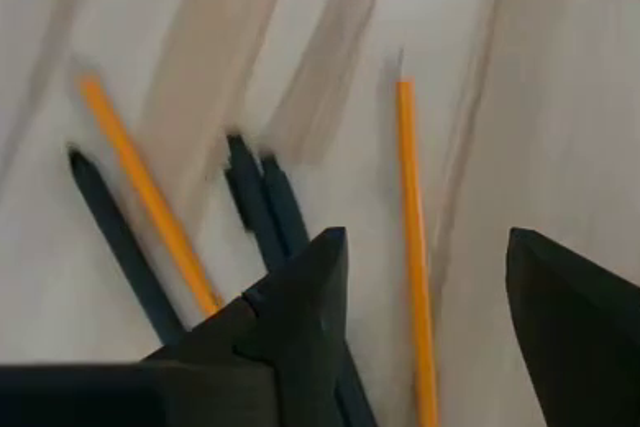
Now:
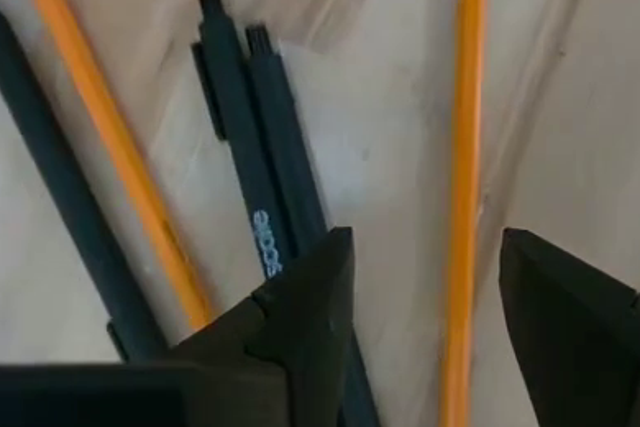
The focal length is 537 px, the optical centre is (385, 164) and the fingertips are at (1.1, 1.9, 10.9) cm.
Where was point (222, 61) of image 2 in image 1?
[246, 180]
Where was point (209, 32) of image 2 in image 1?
[235, 162]
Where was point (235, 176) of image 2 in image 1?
[258, 258]
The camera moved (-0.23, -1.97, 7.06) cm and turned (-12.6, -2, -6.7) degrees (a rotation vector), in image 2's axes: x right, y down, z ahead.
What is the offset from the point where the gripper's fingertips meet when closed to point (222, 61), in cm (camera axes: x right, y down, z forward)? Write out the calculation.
In image 1: (246, 180)
Lens distortion: small
Corrected for the turn = (246, 180) rotated by (12.6, 2, 6.7) degrees = (269, 46)
Disparity in x = 269 - 222 = 47 px
Pixels from centre = 269 - 385 = -116 px
Depth = (focal length * move right - pixels from centre * move ahead) / disparity = (537 * (-0.23) - (-116) * 7.06) / 47 = (-123.51 - (-818.96)) / 47 = 695.45 / 47 = 14.8 cm
Right of the camera = (x - centre x) * depth / focal length = (222 - 385) * 14.8 / 537 = -4.5 cm
Down from the camera = (y - centre y) * depth / focal length = (61 - 164) * 14.8 / 537 = -2.8 cm
Offset = (right, down, depth) - fingertips = (-4.5, -2.8, 14.8) - (1.1, 1.9, 10.9) = (-5.6, -4.7, 3.9) cm
If I closed now, would that point be between the fingertips? no
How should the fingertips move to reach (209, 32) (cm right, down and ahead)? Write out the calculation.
In image 1: (235, 162)
Lens distortion: small
Corrected for the turn = (235, 162) rotated by (12.6, 2, 6.7) degrees = (259, 26)
Disparity in x = 259 - 209 = 50 px
Pixels from centre = 259 - 385 = -126 px
Depth = (focal length * move right - pixels from centre * move ahead) / disparity = (537 * (-0.23) - (-126) * 7.06) / 50 = (-123.51 - (-889.56)) / 50 = 766.05 / 50 = 15.3 cm
Right of the camera = (x - centre x) * depth / focal length = (209 - 385) * 15.3 / 537 = -5.0 cm
Down from the camera = (y - centre y) * depth / focal length = (32 - 164) * 15.3 / 537 = -3.8 cm
Offset = (right, down, depth) - fingertips = (-5.0, -3.8, 15.3) - (1.1, 1.9, 10.9) = (-6.1, -5.7, 4.4) cm
If I closed now, would that point be between the fingertips? no
